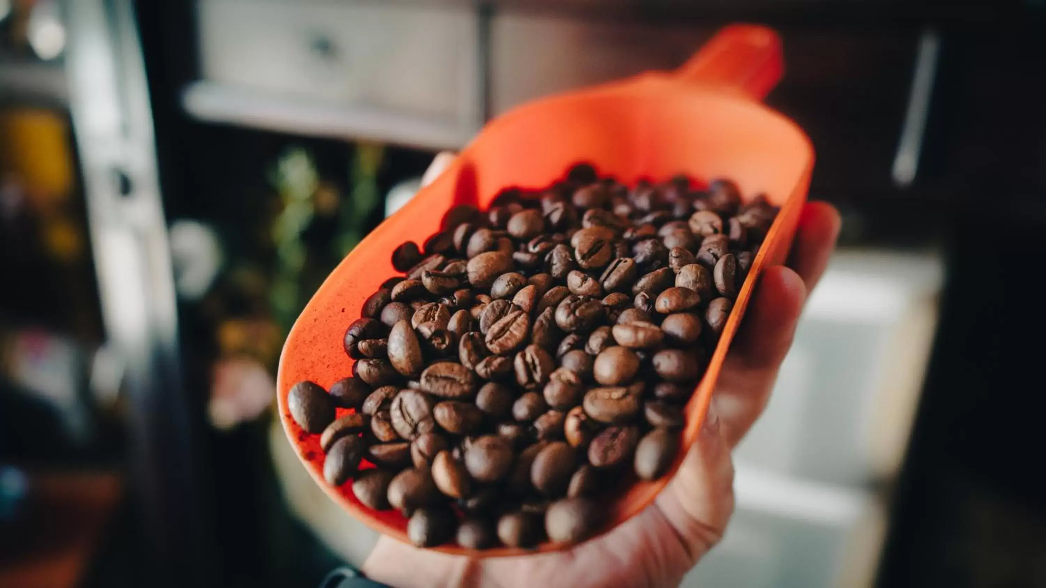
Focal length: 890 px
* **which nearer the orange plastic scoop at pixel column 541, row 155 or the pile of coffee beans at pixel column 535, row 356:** The pile of coffee beans.
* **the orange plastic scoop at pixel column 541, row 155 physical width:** 97 mm.
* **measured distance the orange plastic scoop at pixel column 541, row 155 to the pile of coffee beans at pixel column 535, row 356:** 82 mm.
